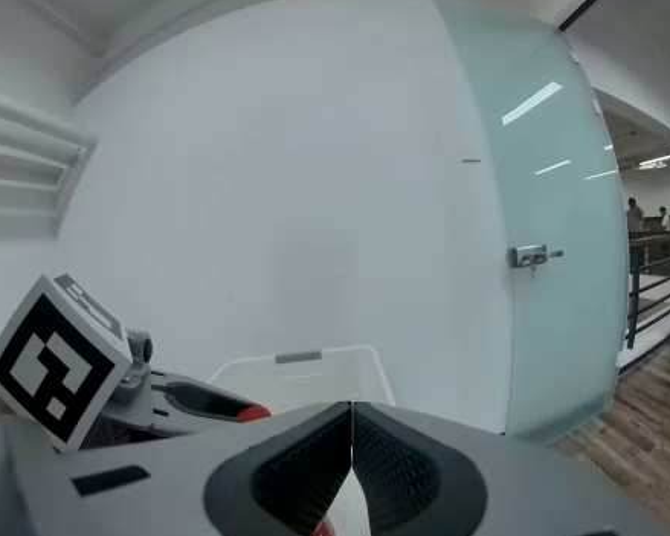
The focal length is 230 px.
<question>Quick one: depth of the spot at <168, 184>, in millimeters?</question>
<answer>About 865 mm from the camera.</answer>
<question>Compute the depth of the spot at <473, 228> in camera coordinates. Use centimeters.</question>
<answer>The camera is 79.6 cm from the spot at <473, 228>.</answer>
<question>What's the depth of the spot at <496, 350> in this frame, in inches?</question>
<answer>I'd say 31.7 in.</answer>
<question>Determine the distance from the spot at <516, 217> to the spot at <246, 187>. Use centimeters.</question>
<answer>That's roughly 103.2 cm.</answer>
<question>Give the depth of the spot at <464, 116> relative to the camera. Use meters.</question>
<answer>0.775 m from the camera.</answer>
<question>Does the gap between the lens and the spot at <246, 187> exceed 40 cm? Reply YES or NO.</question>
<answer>YES</answer>
